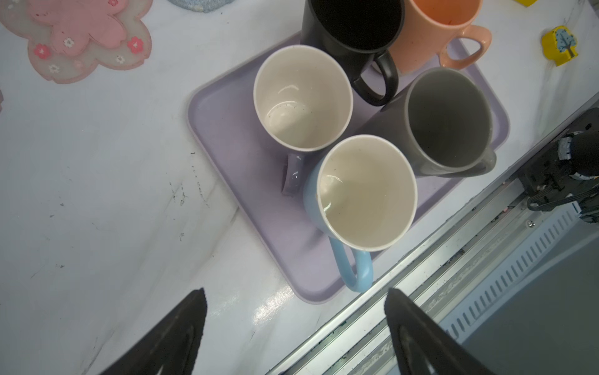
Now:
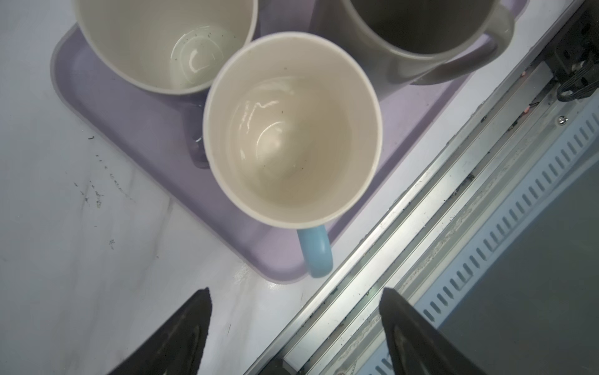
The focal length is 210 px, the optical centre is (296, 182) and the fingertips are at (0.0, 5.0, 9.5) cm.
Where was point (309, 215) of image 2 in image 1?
[358, 242]
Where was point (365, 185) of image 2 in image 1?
[402, 234]
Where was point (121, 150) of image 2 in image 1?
[216, 168]
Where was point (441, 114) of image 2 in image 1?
[444, 198]
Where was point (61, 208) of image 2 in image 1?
[153, 198]
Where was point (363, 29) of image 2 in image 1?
[414, 143]
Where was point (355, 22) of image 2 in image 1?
[410, 138]
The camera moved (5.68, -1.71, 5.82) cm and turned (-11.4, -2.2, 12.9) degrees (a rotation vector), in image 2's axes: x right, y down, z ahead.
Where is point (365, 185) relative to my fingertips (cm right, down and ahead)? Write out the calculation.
In image 1: (402, 234)
Lens distortion: small
With the camera's turn undone = (402, 234) rotated by (11.4, 2.2, -12.9) degrees = (415, 166)
Shift in x = 415 - 365 = 50 px
Pixels from centre = 415 - 296 = 119 px
Depth = (focal length · move right - pixels from centre · move ahead) / shift = (210 · 5.68 - 119 · 5.82) / 50 = (1192.8 - 692.58) / 50 = 500.22 / 50 = 10.0 cm
Right of the camera = (x - centre x) · depth / focal length = (365 - 296) · 10.0 / 210 = 3.3 cm
Down from the camera = (y - centre y) · depth / focal length = (185 - 182) · 10.0 / 210 = 0.1 cm
From the fingertips = (right, down, depth) - fingertips = (3.3, 0.1, 10.0) - (0.0, 5.0, 9.5) = (3.3, -4.9, 0.5) cm
Between the fingers? no
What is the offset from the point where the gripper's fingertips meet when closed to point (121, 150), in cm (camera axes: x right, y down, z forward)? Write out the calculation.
In image 1: (216, 168)
Lens distortion: small
With the camera's turn undone = (216, 168) rotated by (11.4, 2.2, -12.9) degrees = (217, 144)
Shift in x = 217 - 121 = 96 px
Pixels from centre = 217 - 296 = -79 px
Depth = (focal length · move right - pixels from centre · move ahead) / shift = (210 · 5.68 - (-79) · 5.82) / 96 = (1192.8 - (-459.78)) / 96 = 1652.58 / 96 = 17.2 cm
Right of the camera ≈ -14.3 cm
Down from the camera ≈ -2.4 cm
From the fingertips = (right, down, depth) - fingertips = (-14.3, -2.4, 17.2) - (0.0, 5.0, 9.5) = (-14.3, -7.4, 7.7) cm
Between the fingers? no
